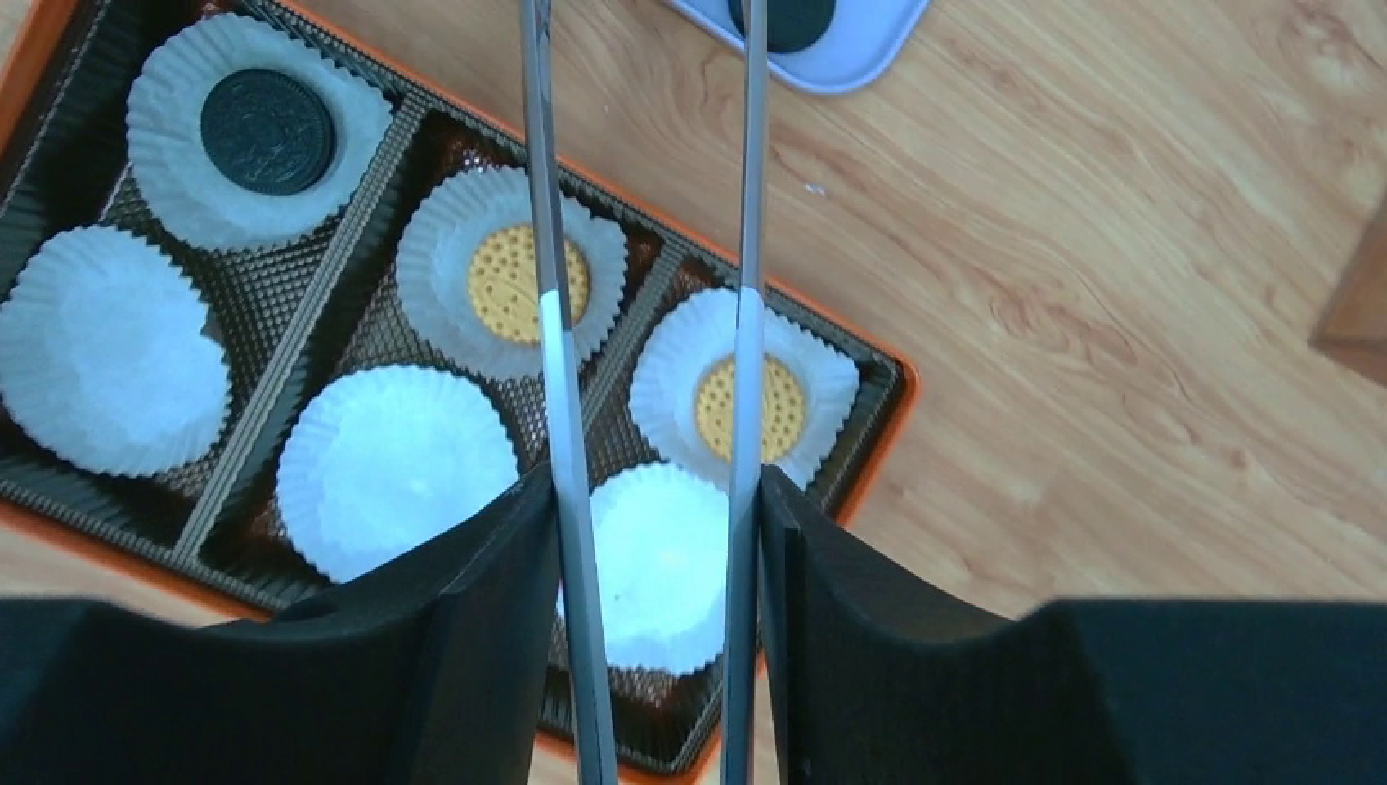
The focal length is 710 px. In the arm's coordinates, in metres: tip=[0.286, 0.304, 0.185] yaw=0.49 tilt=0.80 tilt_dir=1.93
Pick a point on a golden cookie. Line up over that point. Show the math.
Golden cookie: at (502, 285)
Spot straight below the gripper: (629, 409)
Error right in the image ≈ -0.051 m
Error up in the image ≈ 0.051 m
Image right, in the arm's axes = (cos(yaw), sin(yaw)) = (cos(0.49), sin(0.49)) = (0.882, 0.471)
Image up, in the arm's axes = (-sin(yaw), cos(yaw)) = (-0.471, 0.882)
Move = error right * image right + error up * image up = -0.051 * (0.882, 0.471) + 0.051 * (-0.471, 0.882) = (-0.069, 0.021) m
Goal = tip + move = (0.286, 0.304) + (-0.069, 0.021) = (0.217, 0.325) m
Distance to move = sqrt((-0.069)^2 + 0.021^2) = 0.072 m
Lined up to begin with (within 0.02 m)? 0.072 >= 0.02, so no
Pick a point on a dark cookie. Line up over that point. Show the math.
Dark cookie: at (267, 118)
Spot straight below the gripper: (629, 409)
Error right in the image ≈ -0.137 m
Error up in the image ≈ 0.114 m
Image right, in the arm's axes = (cos(yaw), sin(yaw)) = (cos(0.49), sin(0.49)) = (0.882, 0.471)
Image up, in the arm's axes = (-sin(yaw), cos(yaw)) = (-0.471, 0.882)
Move = error right * image right + error up * image up = -0.137 * (0.882, 0.471) + 0.114 * (-0.471, 0.882) = (-0.175, 0.036) m
Goal = tip + move = (0.286, 0.304) + (-0.175, 0.036) = (0.111, 0.340) m
Distance to move = sqrt((-0.175)^2 + 0.036^2) = 0.179 m
Lined up to begin with (within 0.02 m)? 0.179 >= 0.02, so no
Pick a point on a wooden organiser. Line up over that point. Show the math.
Wooden organiser: at (305, 306)
Spot straight below the gripper: (629, 409)
Error right in the image ≈ -0.115 m
Error up in the image ≈ 0.041 m
Image right, in the arm's axes = (cos(yaw), sin(yaw)) = (cos(0.49), sin(0.49)) = (0.882, 0.471)
Image up, in the arm's axes = (-sin(yaw), cos(yaw)) = (-0.471, 0.882)
Move = error right * image right + error up * image up = -0.115 * (0.882, 0.471) + 0.041 * (-0.471, 0.882) = (-0.121, -0.018) m
Goal = tip + move = (0.286, 0.304) + (-0.121, -0.018) = (0.165, 0.286) m
Distance to move = sqrt((-0.121)^2 + (-0.018)^2) = 0.122 m
Lined up to begin with (within 0.02 m)? 0.122 >= 0.02, so no
